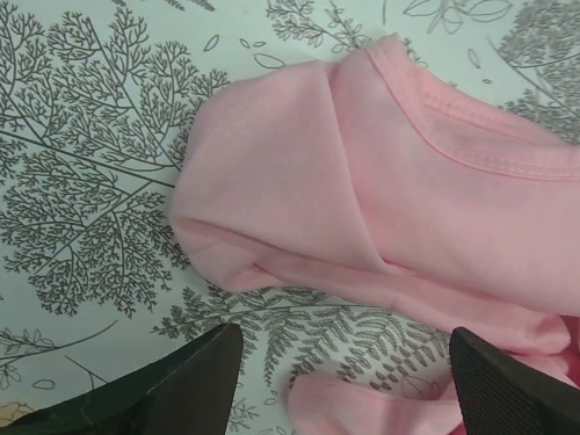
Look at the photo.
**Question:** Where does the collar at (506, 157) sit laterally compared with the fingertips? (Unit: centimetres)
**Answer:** Right: 6.0cm.

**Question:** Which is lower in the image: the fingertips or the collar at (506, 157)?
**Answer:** The fingertips.

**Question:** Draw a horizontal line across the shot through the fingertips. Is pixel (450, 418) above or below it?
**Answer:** Below.

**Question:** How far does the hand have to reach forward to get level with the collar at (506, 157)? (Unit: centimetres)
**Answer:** 6.0cm.

